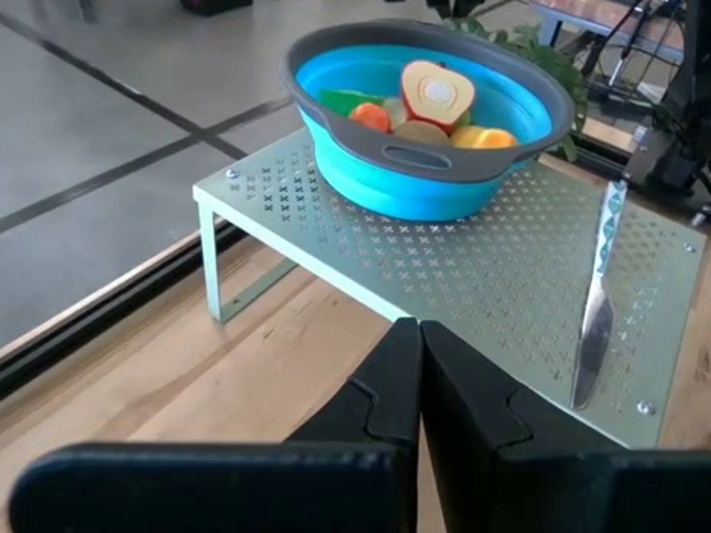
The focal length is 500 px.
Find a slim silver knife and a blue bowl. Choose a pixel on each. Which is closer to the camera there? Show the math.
Slim silver knife: pixel (599, 311), depth ≈ 30.2 cm
Blue bowl: pixel (419, 174), depth ≈ 24.5 cm
Comparison: 24.5 < 30.2
Closer to the camera: blue bowl
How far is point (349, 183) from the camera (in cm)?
32.7
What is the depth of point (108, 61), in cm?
261.9
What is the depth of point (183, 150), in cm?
212.8
